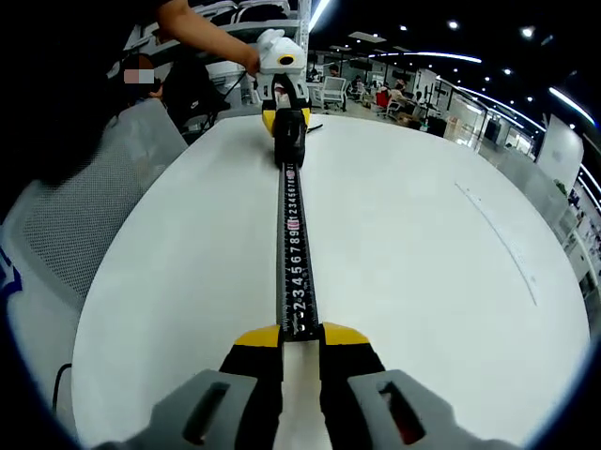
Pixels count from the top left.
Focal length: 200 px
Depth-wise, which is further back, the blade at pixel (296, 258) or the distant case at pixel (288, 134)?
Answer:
The distant case.
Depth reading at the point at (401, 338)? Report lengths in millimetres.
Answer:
~124 millimeters.
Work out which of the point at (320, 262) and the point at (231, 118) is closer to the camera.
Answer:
The point at (320, 262).
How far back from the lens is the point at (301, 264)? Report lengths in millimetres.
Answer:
~157 millimeters.
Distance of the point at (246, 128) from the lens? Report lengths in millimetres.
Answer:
~450 millimeters.
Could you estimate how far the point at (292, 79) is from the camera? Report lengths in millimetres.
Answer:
~278 millimeters.
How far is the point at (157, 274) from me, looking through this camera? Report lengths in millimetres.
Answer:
~149 millimeters.
